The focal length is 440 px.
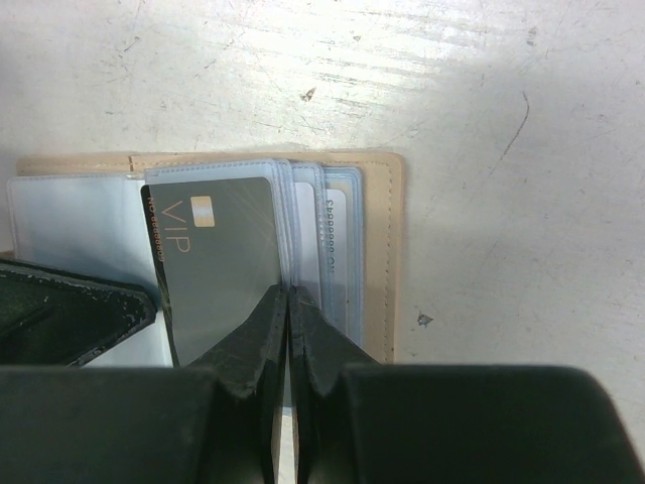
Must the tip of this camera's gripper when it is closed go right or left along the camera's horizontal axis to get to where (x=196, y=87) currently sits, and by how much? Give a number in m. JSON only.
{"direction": "left", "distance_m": 0.033}

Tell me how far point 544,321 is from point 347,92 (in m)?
0.098

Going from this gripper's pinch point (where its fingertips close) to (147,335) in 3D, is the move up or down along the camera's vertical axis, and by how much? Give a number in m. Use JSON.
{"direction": "down", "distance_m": 0.021}

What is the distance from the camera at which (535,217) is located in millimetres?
139

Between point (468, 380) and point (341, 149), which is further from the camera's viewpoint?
point (341, 149)

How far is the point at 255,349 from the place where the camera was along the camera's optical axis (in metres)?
0.087

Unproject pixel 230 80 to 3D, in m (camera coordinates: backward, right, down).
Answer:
(-0.148, -0.032, -0.056)

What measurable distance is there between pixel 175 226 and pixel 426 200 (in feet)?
0.294

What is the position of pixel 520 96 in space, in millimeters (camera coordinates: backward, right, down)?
(-130, 58, -42)

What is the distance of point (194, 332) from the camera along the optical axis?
0.171m

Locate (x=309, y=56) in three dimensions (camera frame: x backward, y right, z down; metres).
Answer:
(-0.140, -0.004, -0.060)

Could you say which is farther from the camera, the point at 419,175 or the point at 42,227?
the point at 42,227

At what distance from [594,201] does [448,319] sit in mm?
57

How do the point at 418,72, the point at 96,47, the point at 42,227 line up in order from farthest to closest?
the point at 42,227 → the point at 96,47 → the point at 418,72

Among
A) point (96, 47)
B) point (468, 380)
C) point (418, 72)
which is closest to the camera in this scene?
point (468, 380)

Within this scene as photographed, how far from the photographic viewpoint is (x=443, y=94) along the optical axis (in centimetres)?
13.5

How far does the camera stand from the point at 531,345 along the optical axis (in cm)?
15.0

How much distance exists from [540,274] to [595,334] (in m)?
0.026

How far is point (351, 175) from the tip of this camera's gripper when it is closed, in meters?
0.045

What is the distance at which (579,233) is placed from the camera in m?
0.137

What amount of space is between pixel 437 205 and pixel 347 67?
53 mm

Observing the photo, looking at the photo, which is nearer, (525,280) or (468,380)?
(468,380)

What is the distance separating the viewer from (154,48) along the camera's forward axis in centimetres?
15.1

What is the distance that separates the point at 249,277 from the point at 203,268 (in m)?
0.019

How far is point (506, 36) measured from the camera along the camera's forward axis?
0.416 ft

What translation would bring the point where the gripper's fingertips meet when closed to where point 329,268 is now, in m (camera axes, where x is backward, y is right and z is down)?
(-0.004, 0.014, -0.009)

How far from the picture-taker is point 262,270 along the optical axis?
6.14 inches
